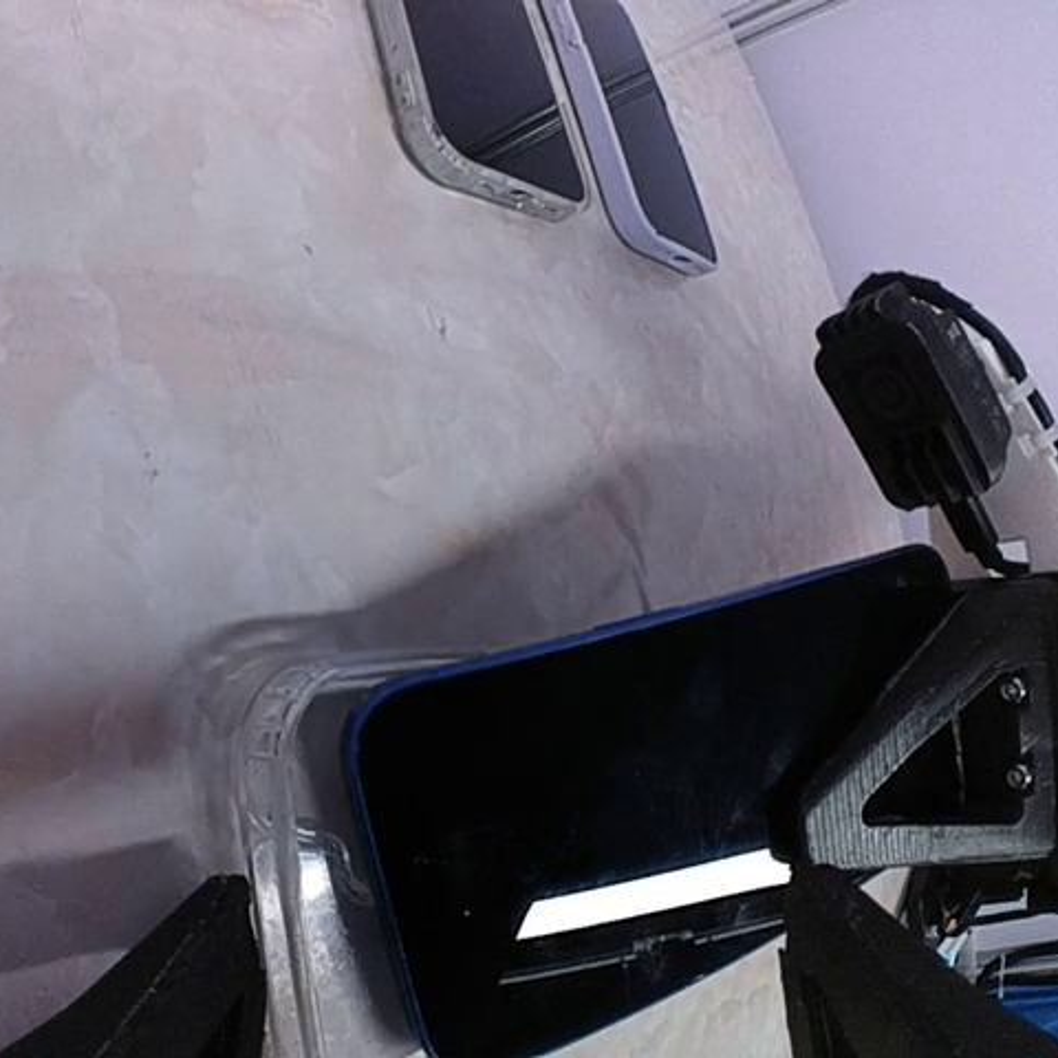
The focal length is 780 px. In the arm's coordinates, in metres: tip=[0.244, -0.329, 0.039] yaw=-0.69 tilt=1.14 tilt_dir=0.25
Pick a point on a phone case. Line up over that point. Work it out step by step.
Phone case: at (428, 148)
Where the gripper would land: (403, 904)
Offset right in the image ≈ 0.002 m
Offset up in the image ≈ 0.157 m
Image right, in the arm's axes = (cos(yaw), sin(yaw)) = (cos(-0.69), sin(-0.69)) = (0.771, -0.637)
Image up, in the arm's axes = (-sin(yaw), cos(yaw)) = (0.637, 0.771)
Move = offset right · image right + offset up · image up = 0.002 · (0.771, -0.637) + 0.157 · (0.637, 0.771) = (0.102, 0.120) m
Goal = tip + move = (0.244, -0.329) + (0.102, 0.120) = (0.346, -0.209) m
Distance to move = √(0.102² + 0.120²) = 0.157 m
Lined up already (within 0.02 m)? 0.157 ≥ 0.02, so no
